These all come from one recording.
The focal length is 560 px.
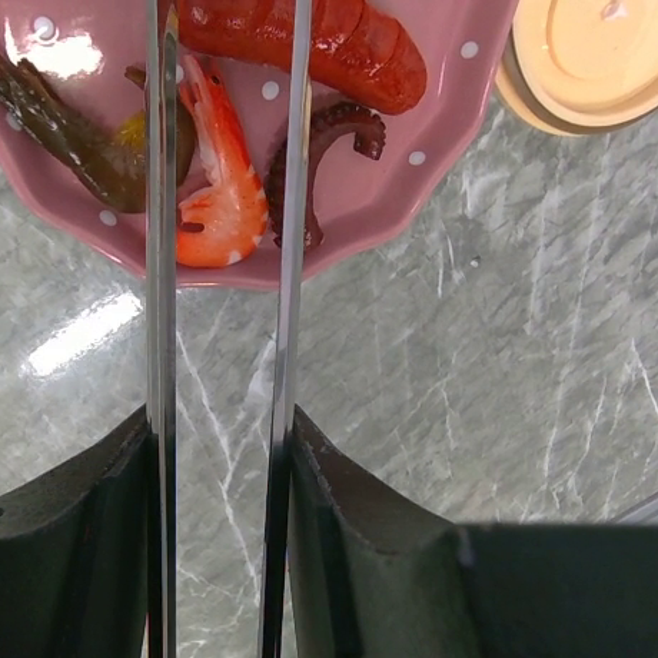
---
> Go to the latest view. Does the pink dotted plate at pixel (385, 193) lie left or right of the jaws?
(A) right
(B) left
(A)
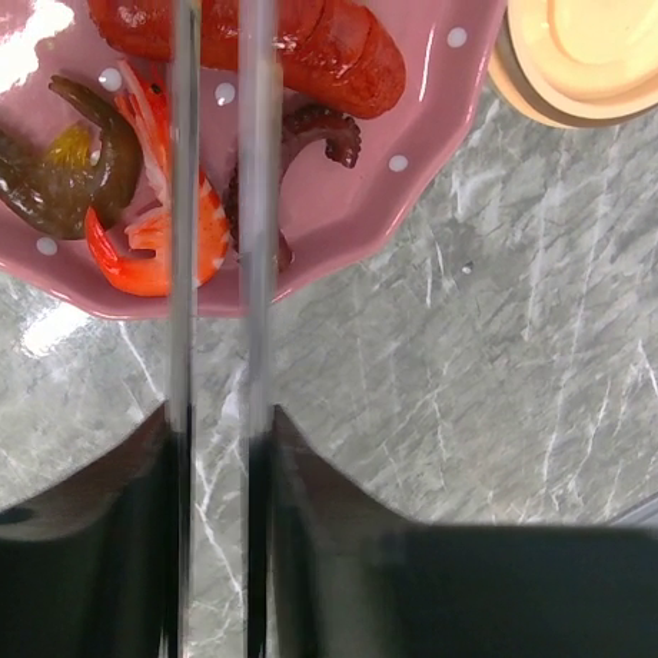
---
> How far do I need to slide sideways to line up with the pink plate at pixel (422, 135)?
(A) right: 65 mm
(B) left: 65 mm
(A)
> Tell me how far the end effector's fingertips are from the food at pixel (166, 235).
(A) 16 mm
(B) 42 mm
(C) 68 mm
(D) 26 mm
(C)
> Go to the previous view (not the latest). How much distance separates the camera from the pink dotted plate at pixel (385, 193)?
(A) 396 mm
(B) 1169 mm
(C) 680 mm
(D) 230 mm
(D)
